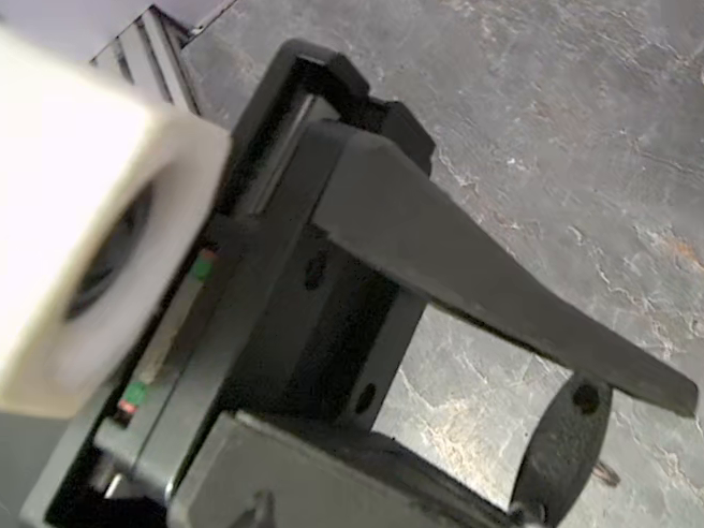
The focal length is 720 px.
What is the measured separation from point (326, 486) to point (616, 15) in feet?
1.366

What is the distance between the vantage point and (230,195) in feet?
0.525

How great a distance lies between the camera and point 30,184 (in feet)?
0.250

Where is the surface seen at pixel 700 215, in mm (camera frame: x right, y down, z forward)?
(204, -25, 393)

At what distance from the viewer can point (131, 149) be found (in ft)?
0.256

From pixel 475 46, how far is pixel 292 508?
1.437 feet

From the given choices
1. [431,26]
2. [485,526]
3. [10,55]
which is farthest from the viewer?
[431,26]

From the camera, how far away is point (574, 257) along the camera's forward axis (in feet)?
1.423

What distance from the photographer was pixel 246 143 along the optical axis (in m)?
0.160

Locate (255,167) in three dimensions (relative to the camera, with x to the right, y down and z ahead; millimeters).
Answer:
(-19, -20, 162)

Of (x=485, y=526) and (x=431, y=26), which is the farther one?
(x=431, y=26)

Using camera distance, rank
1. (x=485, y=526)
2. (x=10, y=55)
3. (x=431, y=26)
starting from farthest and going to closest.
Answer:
(x=431, y=26) > (x=485, y=526) > (x=10, y=55)

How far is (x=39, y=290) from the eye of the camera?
77 mm

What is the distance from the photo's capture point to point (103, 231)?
0.080 meters

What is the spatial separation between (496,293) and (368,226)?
1.09 inches

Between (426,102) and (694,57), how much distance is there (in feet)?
0.654

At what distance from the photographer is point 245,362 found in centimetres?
15.0

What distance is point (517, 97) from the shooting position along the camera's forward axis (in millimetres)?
488

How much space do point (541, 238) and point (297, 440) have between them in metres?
0.336

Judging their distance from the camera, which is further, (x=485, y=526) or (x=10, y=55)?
(x=485, y=526)

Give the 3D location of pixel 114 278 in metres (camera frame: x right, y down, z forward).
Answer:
(-0.025, 0.001, 0.092)

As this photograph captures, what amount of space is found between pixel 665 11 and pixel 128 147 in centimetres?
45.0
